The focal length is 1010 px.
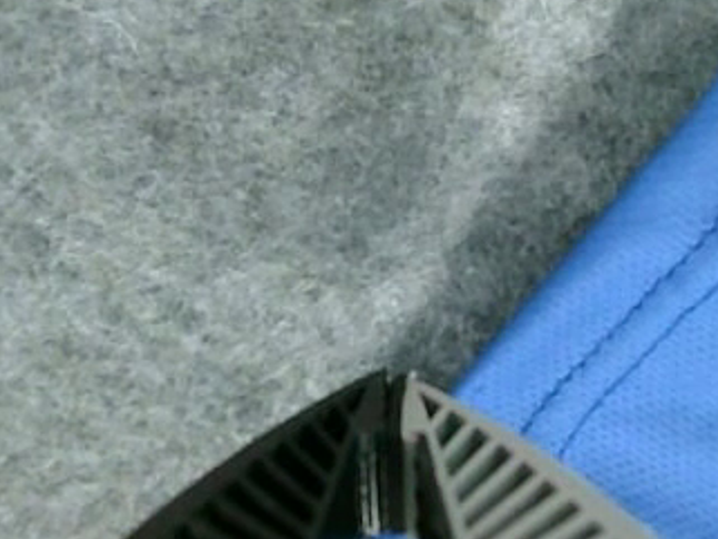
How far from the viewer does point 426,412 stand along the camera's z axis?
12.2 centimetres

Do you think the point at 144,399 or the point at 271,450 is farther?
the point at 144,399

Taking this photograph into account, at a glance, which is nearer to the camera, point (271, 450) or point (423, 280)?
point (271, 450)

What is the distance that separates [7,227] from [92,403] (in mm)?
29

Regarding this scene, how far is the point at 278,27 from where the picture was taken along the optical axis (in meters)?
0.15

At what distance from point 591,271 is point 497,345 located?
0.056 ft

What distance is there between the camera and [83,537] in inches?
6.37

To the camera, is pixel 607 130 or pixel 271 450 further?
pixel 607 130

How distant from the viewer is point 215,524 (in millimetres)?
102

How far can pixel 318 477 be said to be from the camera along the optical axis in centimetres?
11.1

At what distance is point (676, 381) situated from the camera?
142mm

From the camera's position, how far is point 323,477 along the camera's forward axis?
0.363 ft

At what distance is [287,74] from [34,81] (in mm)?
37

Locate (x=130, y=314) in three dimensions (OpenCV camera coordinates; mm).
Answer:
(-34, 7, 156)

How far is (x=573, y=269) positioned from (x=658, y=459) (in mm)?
29

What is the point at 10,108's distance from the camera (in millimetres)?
153

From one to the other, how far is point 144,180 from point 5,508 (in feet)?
0.18

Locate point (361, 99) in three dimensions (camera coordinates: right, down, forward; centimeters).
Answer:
(0.0, -2.5, 15.1)

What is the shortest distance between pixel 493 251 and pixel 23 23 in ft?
0.25

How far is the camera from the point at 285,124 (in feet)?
0.50

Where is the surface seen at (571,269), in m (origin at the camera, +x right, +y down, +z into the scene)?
(0.030, 0.000, 0.143)
